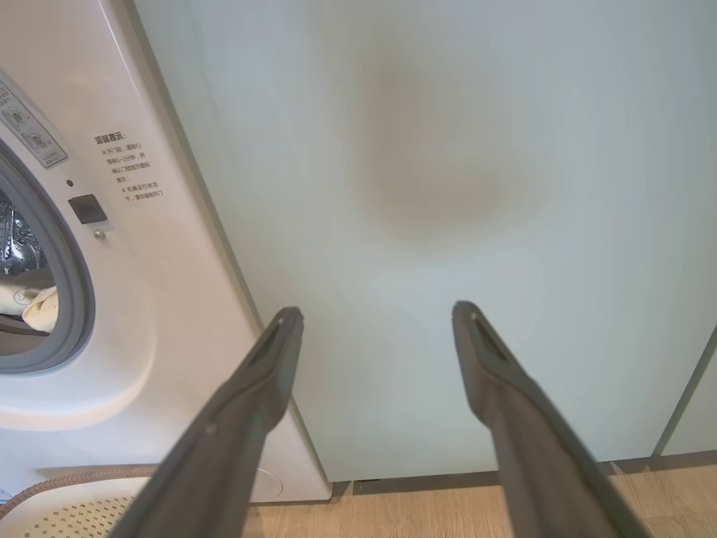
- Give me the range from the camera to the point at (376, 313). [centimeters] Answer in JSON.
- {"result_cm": 32}
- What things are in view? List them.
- Washing machine with fabric inside, perforated basket, pale smooth panels, wood-look floor, gripper fingers
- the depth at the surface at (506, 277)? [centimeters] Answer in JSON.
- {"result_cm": 29}
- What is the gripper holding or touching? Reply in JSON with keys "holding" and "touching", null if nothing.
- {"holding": null, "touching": null}
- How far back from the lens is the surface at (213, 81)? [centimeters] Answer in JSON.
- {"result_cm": 22}
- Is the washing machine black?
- No, it's white.
